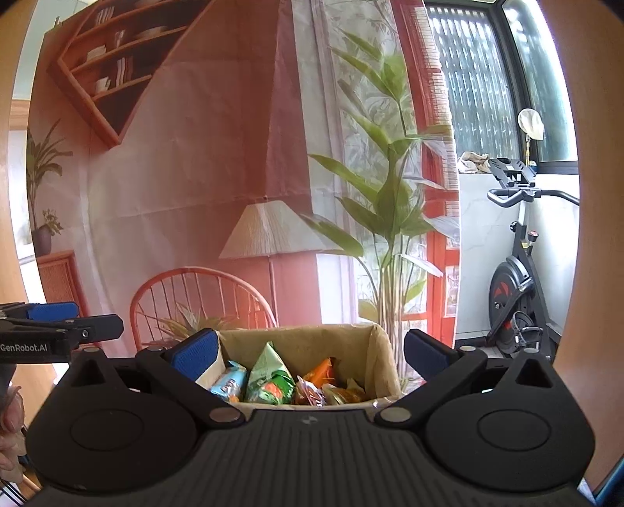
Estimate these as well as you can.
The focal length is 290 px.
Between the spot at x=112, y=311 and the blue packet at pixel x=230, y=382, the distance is 47.3 cm.
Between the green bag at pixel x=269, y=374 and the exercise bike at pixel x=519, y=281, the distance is 124.1 cm.
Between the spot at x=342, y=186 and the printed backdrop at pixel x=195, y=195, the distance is 33.9 cm.
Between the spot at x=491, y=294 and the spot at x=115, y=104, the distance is 190.6 cm.
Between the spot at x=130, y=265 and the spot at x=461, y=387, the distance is 76.2 cm.
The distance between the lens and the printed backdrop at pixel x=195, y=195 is 62.7 cm.
